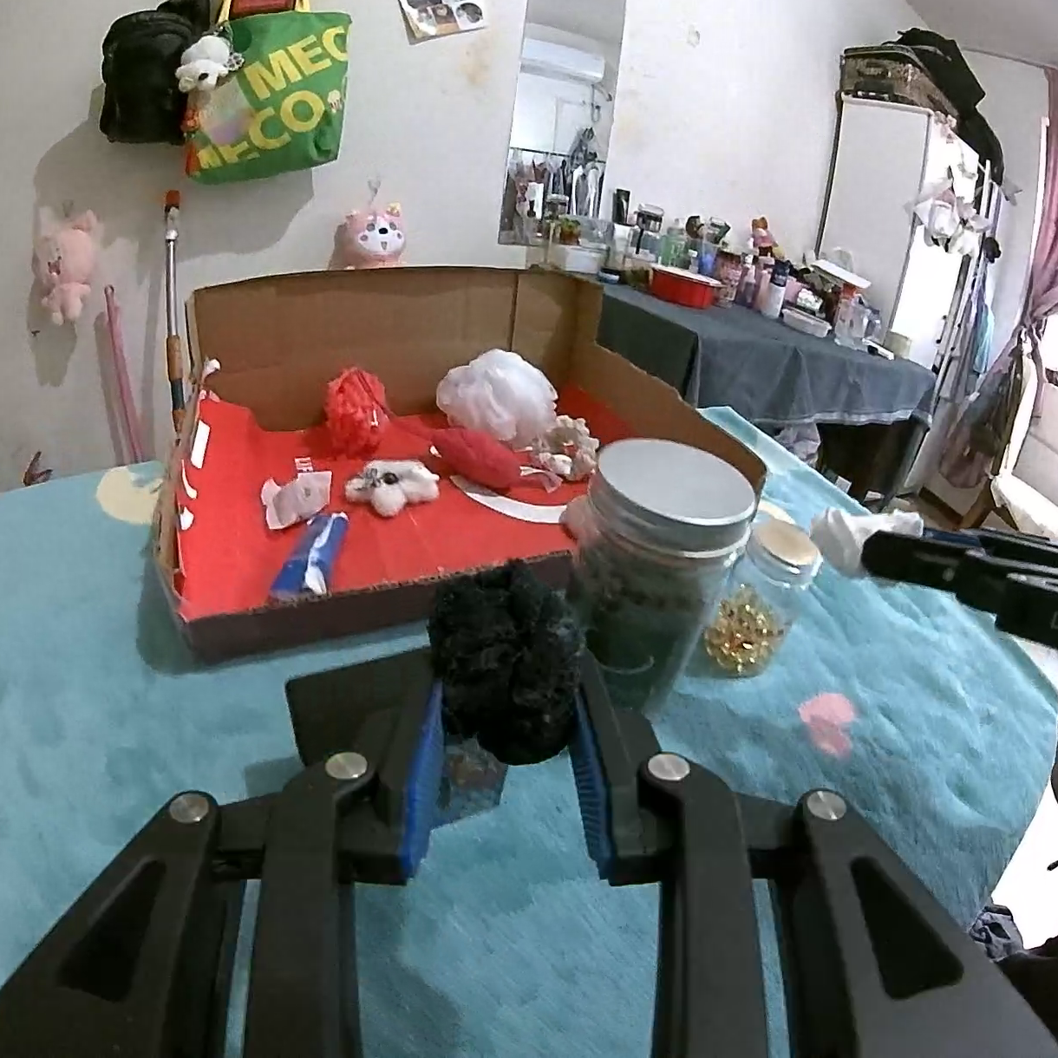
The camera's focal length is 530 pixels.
Query: If you stood in front of the camera looking at it, would the open cardboard box at (365,329) be on your left?
Result: No
Query: If the arm reached for the image centre instead of the open cardboard box at (365,329), which way would it need to shift to reach the open cardboard box at (365,329), left or right?
Result: Left
